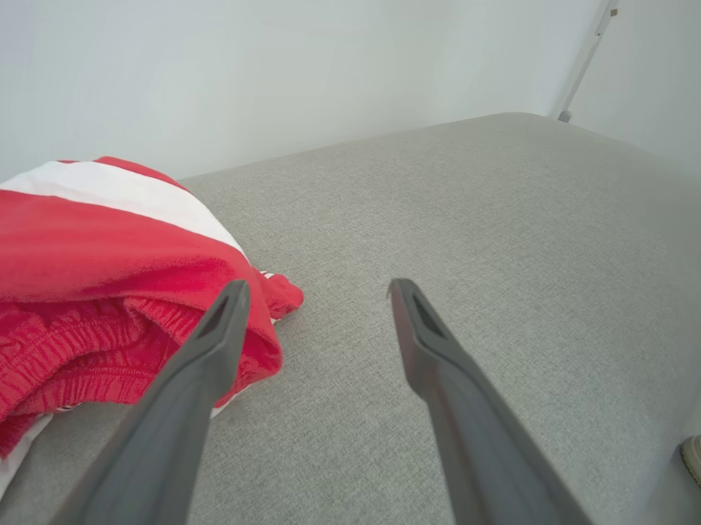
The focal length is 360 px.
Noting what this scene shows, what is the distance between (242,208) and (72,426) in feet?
0.677

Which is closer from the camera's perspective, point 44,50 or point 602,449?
point 602,449

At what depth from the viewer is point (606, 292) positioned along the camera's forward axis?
323 mm

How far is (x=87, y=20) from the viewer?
34.4 centimetres

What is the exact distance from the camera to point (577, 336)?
27.9 cm

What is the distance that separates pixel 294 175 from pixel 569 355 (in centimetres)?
28.5

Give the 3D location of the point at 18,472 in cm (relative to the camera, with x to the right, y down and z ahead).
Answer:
(-16.3, 10.5, 15.4)

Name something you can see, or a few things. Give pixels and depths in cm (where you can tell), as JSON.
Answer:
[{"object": "clothing", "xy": [44, 305]}, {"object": "seat", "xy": [461, 219], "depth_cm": 36.2}]

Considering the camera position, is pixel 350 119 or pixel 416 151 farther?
pixel 350 119

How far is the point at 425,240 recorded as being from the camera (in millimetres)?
328

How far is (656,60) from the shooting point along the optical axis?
892 mm

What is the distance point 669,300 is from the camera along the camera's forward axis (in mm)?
332

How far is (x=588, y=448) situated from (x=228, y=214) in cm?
30.0

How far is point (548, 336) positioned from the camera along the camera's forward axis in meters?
0.274

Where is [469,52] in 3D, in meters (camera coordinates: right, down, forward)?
(0.230, -0.408, 0.717)

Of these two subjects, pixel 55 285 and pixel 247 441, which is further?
pixel 247 441

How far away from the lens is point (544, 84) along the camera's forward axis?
3.240 feet

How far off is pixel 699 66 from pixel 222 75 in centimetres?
101.1
